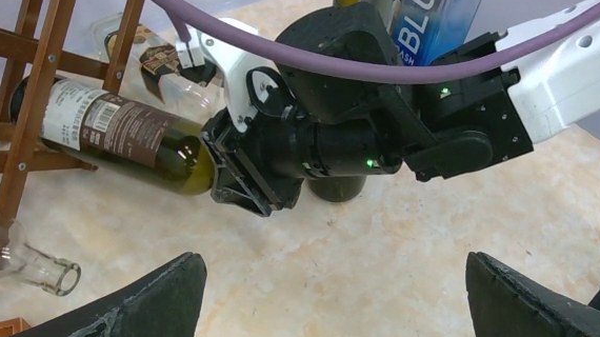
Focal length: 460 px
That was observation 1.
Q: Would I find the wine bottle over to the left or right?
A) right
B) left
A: B) left
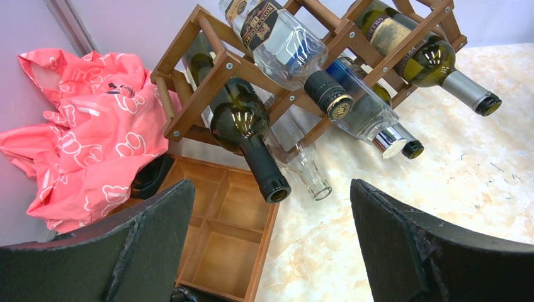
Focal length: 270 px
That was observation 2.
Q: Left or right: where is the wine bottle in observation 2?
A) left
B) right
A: B) right
